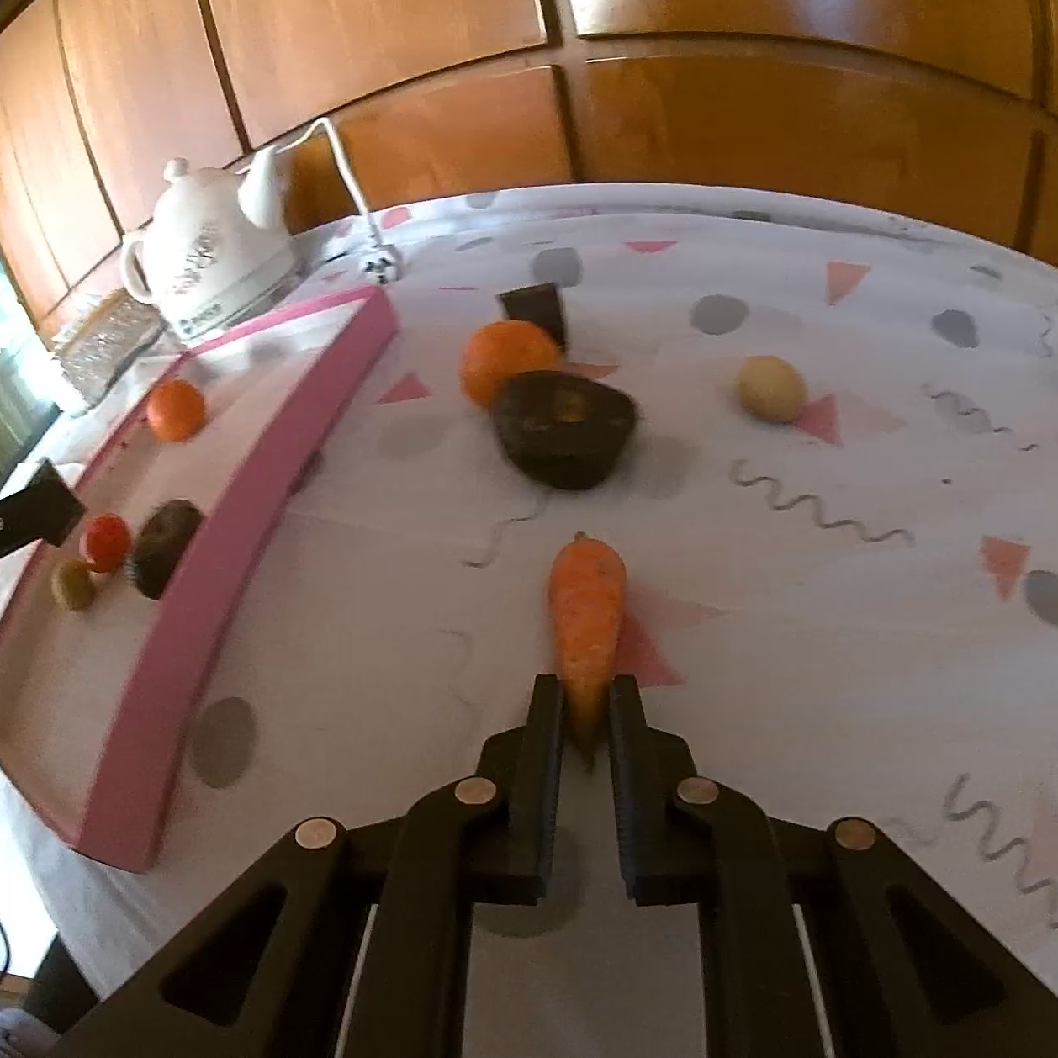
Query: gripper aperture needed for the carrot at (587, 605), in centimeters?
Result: 1.7 cm
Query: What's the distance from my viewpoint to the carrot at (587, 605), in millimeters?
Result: 130 mm
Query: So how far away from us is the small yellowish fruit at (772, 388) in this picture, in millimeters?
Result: 180 mm
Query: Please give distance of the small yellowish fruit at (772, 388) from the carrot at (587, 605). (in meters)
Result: 0.114 m
